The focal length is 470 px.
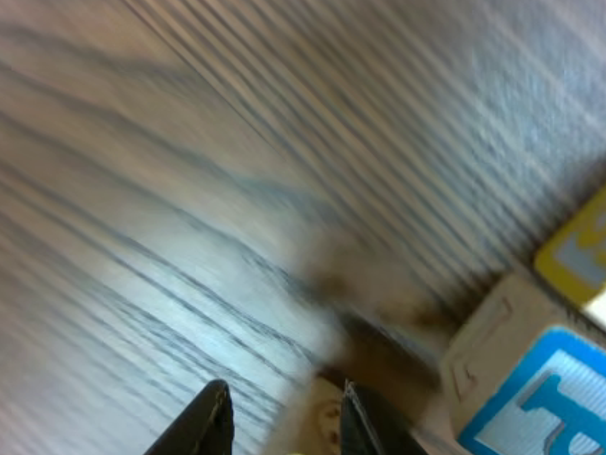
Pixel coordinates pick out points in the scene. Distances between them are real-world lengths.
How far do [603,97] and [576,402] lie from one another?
0.061m

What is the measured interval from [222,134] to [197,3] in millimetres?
30

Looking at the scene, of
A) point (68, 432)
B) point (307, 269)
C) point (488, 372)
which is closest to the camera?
point (488, 372)

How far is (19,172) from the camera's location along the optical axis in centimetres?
12.6

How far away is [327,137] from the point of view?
109mm

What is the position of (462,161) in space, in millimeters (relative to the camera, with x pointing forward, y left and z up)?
(105, -35, 15)

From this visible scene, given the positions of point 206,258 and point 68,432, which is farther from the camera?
point 68,432

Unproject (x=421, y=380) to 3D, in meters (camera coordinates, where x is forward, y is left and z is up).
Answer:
(0.119, -0.030, -0.039)

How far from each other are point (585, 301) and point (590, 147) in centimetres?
3.8

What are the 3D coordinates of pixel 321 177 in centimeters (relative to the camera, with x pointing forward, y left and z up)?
(11.2, -0.4, 1.2)

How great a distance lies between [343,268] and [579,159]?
0.186ft

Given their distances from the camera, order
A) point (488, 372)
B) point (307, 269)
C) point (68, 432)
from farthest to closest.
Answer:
point (68, 432) → point (307, 269) → point (488, 372)

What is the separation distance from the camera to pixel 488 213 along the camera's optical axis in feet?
0.351

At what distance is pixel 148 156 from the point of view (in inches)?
4.65

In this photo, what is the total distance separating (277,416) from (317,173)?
0.069m

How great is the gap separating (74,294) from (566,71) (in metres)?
0.135

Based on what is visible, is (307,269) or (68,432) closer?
(307,269)

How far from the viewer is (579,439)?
8.4 cm

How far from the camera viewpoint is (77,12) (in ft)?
0.370

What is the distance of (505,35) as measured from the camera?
98 mm

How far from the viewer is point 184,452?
0.207 ft

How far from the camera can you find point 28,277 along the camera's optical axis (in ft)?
0.438
